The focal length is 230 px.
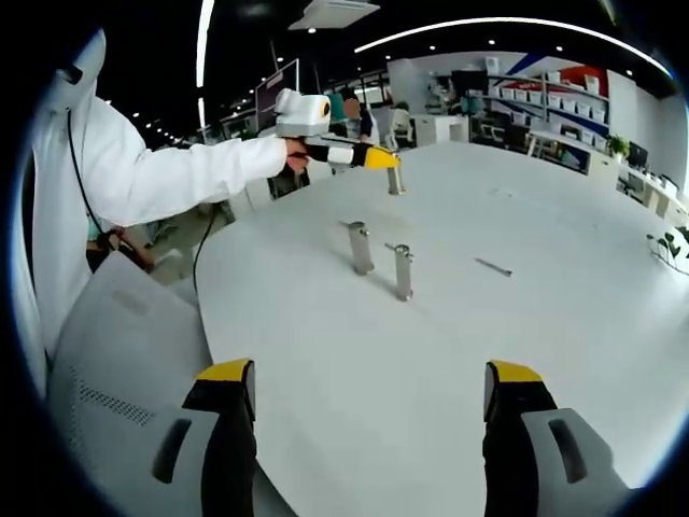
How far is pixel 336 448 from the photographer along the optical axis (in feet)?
0.422

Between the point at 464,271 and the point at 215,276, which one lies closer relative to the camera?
the point at 464,271

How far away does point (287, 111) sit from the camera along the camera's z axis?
0.249 metres

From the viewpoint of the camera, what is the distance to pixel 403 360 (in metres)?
0.184

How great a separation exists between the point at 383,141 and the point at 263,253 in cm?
245.8

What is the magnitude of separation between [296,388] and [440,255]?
0.231m

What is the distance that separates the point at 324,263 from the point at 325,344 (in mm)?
132

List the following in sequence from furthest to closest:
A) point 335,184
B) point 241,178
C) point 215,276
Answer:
point 335,184 → point 215,276 → point 241,178

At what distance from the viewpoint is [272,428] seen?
0.144m

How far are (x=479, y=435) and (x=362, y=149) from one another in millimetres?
336

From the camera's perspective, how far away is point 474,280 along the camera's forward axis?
0.241 meters

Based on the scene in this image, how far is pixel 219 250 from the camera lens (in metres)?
0.411

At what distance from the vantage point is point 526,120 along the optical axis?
300.5cm

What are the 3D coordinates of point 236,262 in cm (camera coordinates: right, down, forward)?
(-21.4, -0.2, 36.0)

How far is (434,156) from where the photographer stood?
0.711 meters

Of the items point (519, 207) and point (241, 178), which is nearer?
point (241, 178)

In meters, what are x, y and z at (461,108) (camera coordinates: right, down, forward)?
(1.735, -2.631, 2.940)

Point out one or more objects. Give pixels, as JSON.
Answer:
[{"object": "white sleeve", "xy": [163, 173]}]
